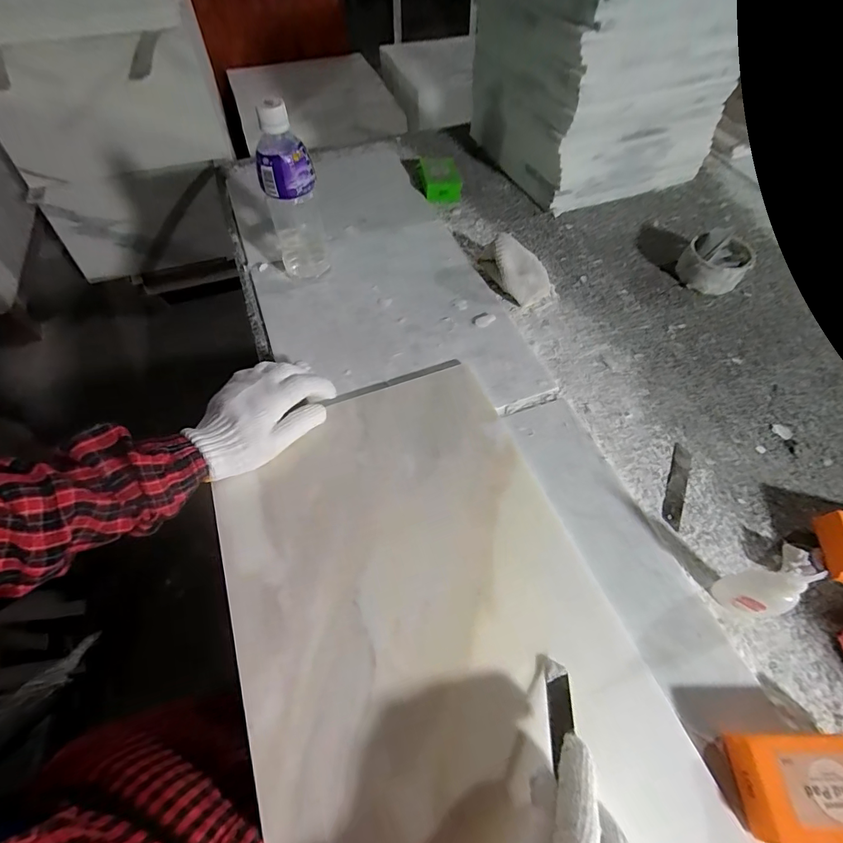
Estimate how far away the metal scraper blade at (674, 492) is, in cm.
44.4
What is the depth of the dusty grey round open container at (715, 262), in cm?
60.5
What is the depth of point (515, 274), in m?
0.550
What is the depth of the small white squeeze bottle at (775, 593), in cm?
34.6
